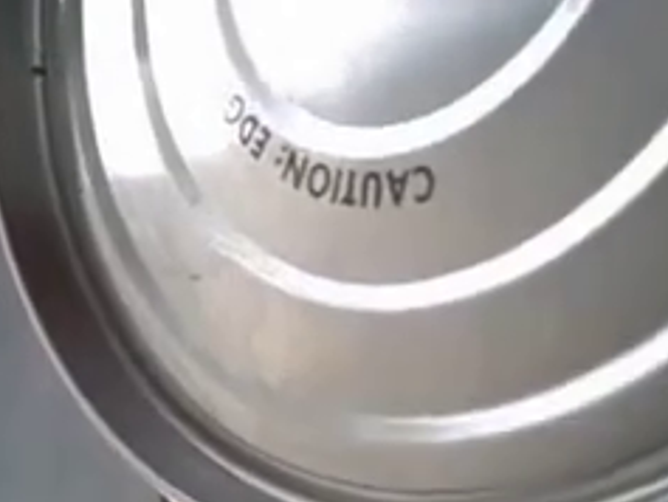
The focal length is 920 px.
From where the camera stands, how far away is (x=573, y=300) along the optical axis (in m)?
0.08

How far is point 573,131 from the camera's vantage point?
8.3 centimetres

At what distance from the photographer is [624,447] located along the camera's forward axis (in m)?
0.07

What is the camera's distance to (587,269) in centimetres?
8.1

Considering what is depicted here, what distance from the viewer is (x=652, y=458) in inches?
2.87
